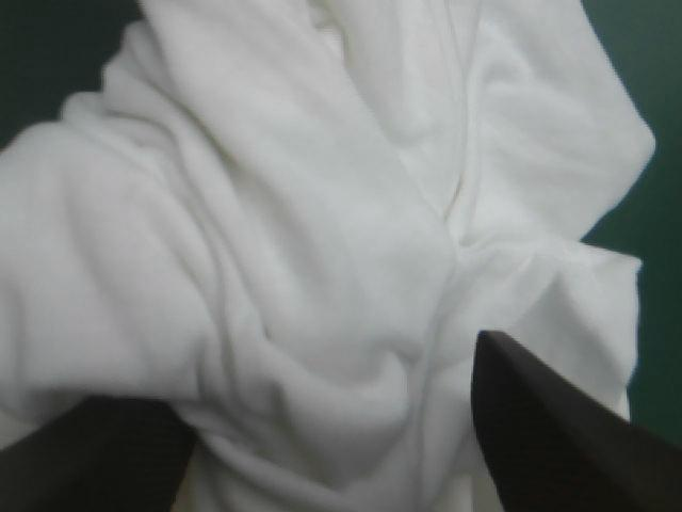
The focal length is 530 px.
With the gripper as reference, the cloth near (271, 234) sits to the left.
